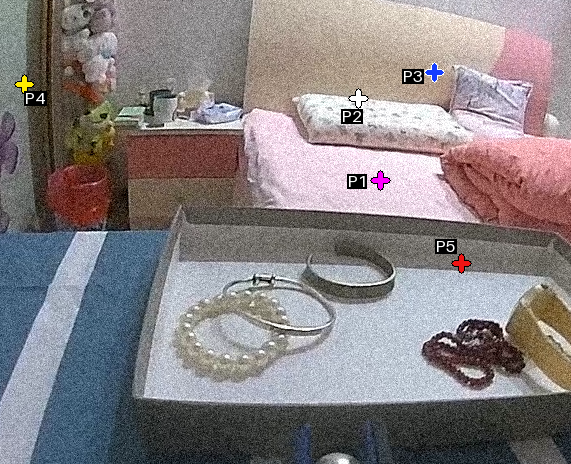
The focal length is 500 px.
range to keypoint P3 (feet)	7.1
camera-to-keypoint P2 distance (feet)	7.2
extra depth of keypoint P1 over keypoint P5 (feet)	3.7
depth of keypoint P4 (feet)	5.7
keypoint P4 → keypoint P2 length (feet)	4.7
